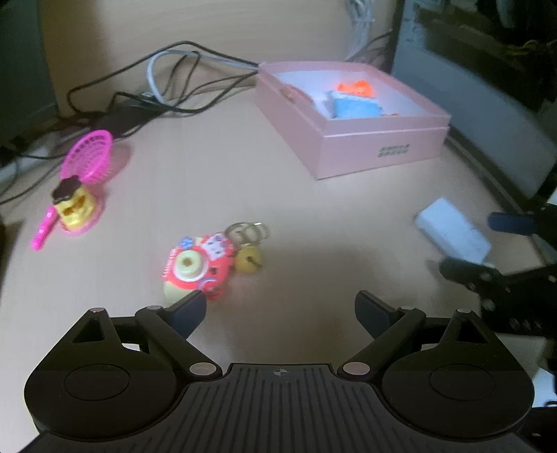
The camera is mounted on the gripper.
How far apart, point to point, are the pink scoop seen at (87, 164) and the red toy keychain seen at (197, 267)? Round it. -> They're about 23 cm apart.
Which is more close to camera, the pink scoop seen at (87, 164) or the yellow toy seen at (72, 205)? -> The yellow toy is closer.
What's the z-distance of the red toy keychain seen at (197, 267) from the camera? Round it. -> 16 cm or so.
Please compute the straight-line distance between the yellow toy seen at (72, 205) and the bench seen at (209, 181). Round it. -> The distance is about 14 cm.
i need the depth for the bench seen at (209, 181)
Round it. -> Depth: 25 cm.
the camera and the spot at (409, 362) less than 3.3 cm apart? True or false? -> false
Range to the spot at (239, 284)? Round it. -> The depth is 18 cm.
